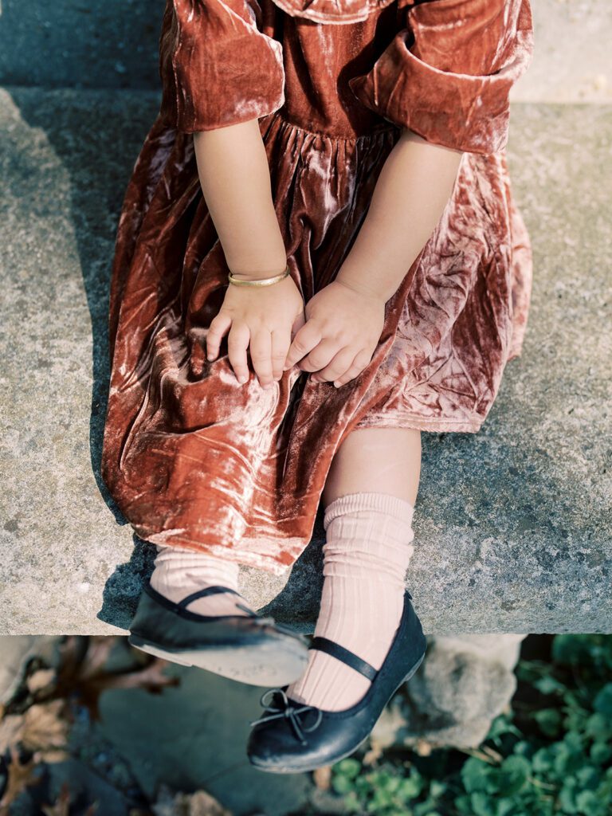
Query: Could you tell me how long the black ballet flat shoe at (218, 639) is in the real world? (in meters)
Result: 0.132
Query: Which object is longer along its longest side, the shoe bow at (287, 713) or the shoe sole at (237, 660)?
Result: shoe sole
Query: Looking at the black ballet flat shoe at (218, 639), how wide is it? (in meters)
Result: 0.062
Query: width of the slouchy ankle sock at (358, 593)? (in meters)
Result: 0.065
